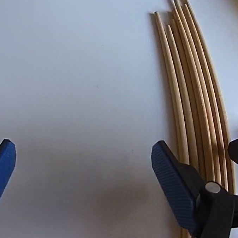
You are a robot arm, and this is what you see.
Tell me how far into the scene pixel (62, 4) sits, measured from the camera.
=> About 0.183 m.
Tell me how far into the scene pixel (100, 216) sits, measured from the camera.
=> About 0.146 m.
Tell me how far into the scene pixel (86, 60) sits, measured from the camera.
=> About 0.173 m.
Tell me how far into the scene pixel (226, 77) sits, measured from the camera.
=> About 0.199 m.
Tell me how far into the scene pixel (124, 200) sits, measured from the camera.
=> About 0.153 m.
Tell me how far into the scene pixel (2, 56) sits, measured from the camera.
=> About 0.159 m.
